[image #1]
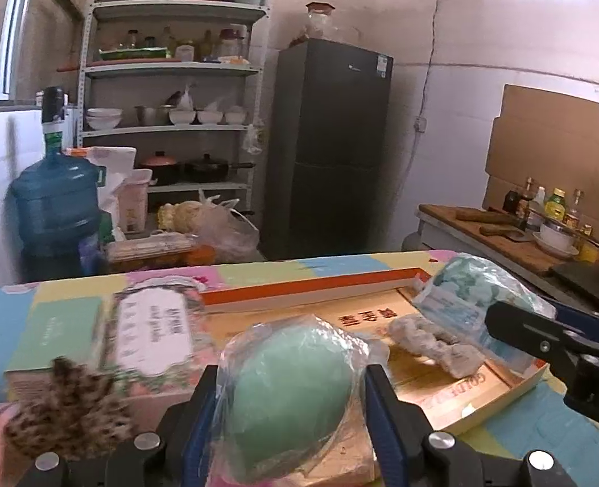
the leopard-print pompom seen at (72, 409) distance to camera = 0.5 feet
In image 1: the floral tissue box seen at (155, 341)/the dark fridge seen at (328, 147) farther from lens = The dark fridge
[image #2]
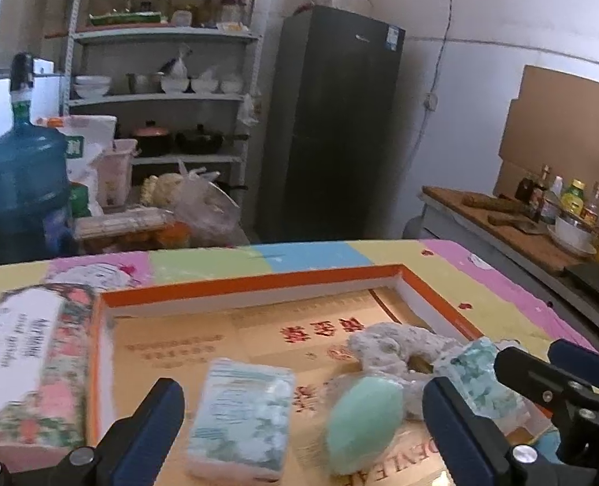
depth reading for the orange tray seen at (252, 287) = 1.0 feet
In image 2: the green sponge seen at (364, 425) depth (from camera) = 0.6 feet
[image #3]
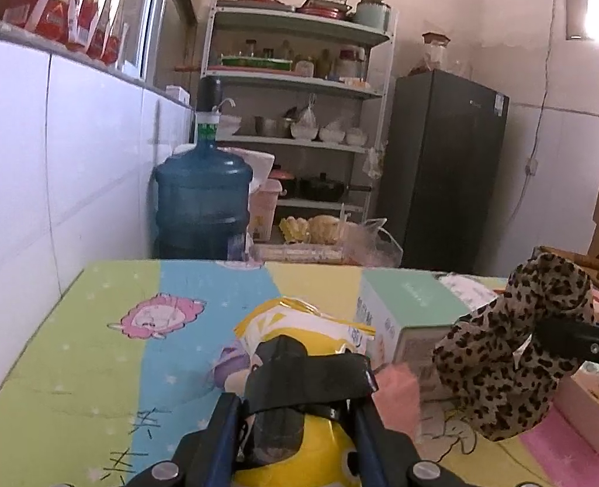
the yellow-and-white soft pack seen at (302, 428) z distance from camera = 0.3 feet
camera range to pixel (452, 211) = 6.5 feet
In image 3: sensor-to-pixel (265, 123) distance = 6.4 feet
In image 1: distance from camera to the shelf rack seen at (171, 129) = 5.7 feet
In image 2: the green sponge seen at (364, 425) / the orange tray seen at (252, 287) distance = 0.5 feet
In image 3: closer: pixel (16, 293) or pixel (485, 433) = Pixel (485, 433)
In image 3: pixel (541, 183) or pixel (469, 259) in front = Pixel (541, 183)
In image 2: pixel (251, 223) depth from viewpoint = 7.8 feet
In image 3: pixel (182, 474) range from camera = 0.2 feet
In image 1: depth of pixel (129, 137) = 6.1 feet
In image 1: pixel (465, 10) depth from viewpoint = 4.9 feet
